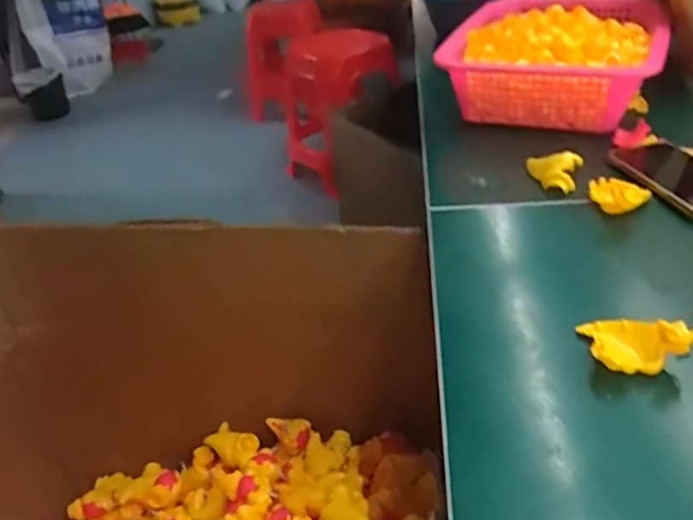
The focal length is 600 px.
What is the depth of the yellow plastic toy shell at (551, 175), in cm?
64.0
